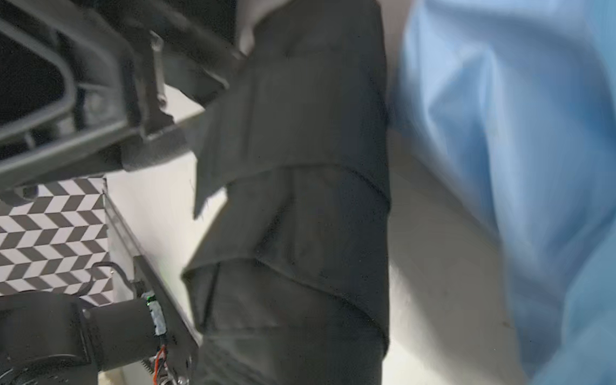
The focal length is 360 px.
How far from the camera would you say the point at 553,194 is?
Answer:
2.4 inches
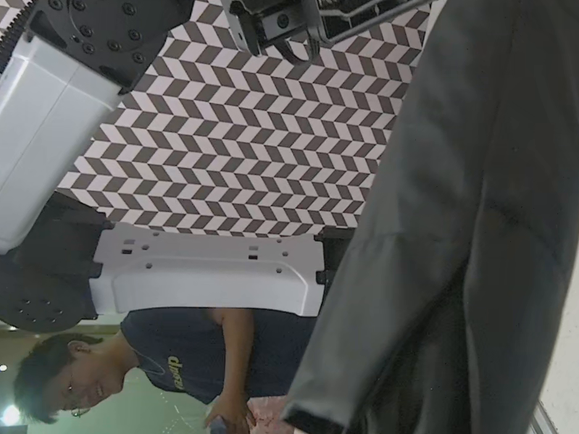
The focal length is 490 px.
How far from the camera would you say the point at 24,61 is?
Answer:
11.8 inches
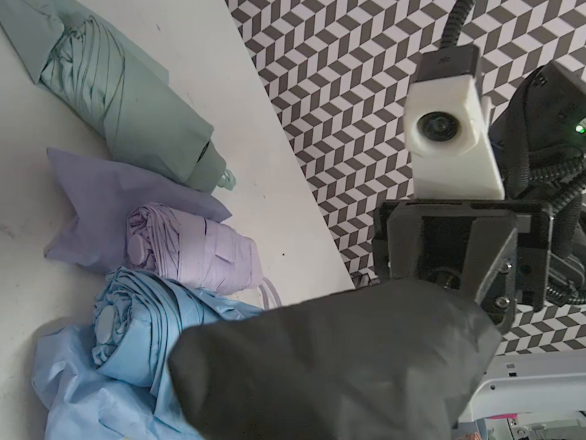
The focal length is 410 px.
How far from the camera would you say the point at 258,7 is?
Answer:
26.6 inches
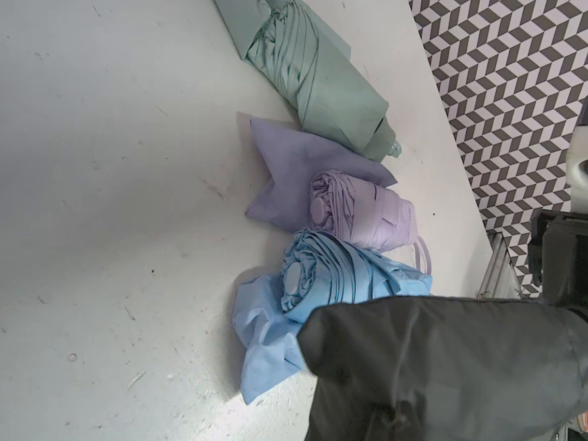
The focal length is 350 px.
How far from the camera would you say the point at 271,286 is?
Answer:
10.8 inches
